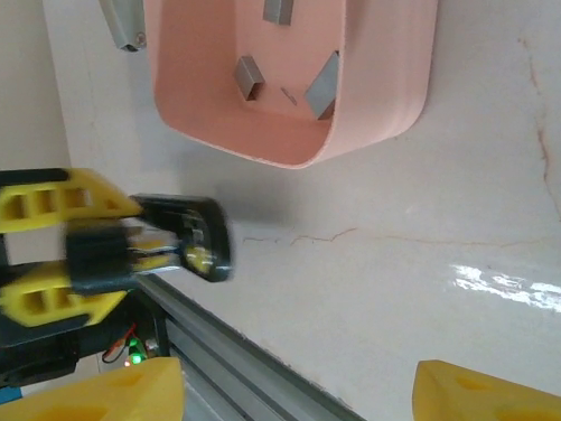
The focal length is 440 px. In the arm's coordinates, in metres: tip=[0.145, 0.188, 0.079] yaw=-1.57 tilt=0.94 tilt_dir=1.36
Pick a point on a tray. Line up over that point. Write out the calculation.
Tray: at (384, 99)
Going straight down, the gripper lands at: (483, 292)
Offset right in the image ≈ -0.022 m
Offset up in the image ≈ 0.056 m
Image right, in the arm's axes = (cos(yaw), sin(yaw)) = (cos(-1.57), sin(-1.57)) = (0.001, -1.000)
Image up, in the arm's axes = (-sin(yaw), cos(yaw)) = (1.000, 0.001)
Move = offset right × image right + offset up × image up = -0.022 × (0.001, -1.000) + 0.056 × (1.000, 0.001) = (0.056, 0.022) m
New position = tip + move = (0.145, 0.188) + (0.056, 0.022) = (0.201, 0.210) m
Distance to move = √(0.056² + 0.022²) = 0.060 m
Lined up to begin with (within 0.02 m)? 0.060 ≥ 0.02, so no
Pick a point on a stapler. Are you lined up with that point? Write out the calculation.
Stapler: at (196, 239)
Going straight down, the gripper lands at: (483, 292)
Offset right in the image ≈ -0.102 m
Offset up in the image ≈ -0.002 m
Image right, in the arm's axes = (cos(yaw), sin(yaw)) = (cos(-1.57), sin(-1.57)) = (0.001, -1.000)
Image up, in the arm's axes = (-sin(yaw), cos(yaw)) = (1.000, 0.001)
Move = offset right × image right + offset up × image up = -0.102 × (0.001, -1.000) + (-0.002) × (1.000, 0.001) = (-0.002, 0.102) m
New position = tip + move = (0.145, 0.188) + (-0.002, 0.102) = (0.143, 0.290) m
Distance to move = √((-0.002)² + 0.102²) = 0.102 m
Lined up (within 0.02 m)? 0.102 ≥ 0.02, so no
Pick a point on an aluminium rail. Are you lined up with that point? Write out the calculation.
Aluminium rail: at (272, 401)
Going straight down, the gripper lands at: (483, 292)
Offset right in the image ≈ -0.125 m
Offset up in the image ≈ -0.125 m
Image right, in the arm's axes = (cos(yaw), sin(yaw)) = (cos(-1.57), sin(-1.57)) = (0.001, -1.000)
Image up, in the arm's axes = (-sin(yaw), cos(yaw)) = (1.000, 0.001)
Move = offset right × image right + offset up × image up = -0.125 × (0.001, -1.000) + (-0.125) × (1.000, 0.001) = (-0.125, 0.125) m
New position = tip + move = (0.145, 0.188) + (-0.125, 0.125) = (0.020, 0.313) m
Distance to move = √((-0.125)² + 0.125²) = 0.177 m
Lined up (within 0.02 m)? 0.177 ≥ 0.02, so no
